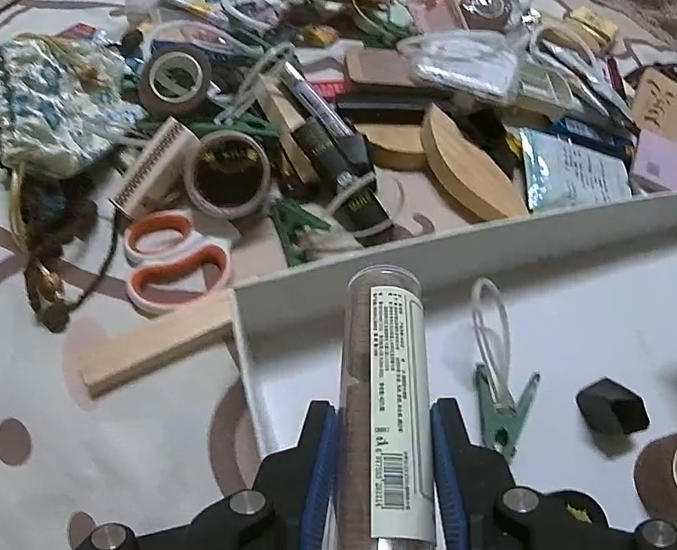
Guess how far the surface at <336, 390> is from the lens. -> That's 20.3 centimeters.
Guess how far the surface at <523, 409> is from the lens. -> That's 19.3 centimeters.
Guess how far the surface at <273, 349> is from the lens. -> That's 20.9 centimeters.
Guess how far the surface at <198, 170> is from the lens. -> That's 23.1 centimeters.
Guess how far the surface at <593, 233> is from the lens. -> That's 23.6 centimeters.
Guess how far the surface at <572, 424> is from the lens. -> That's 20.2 centimeters.
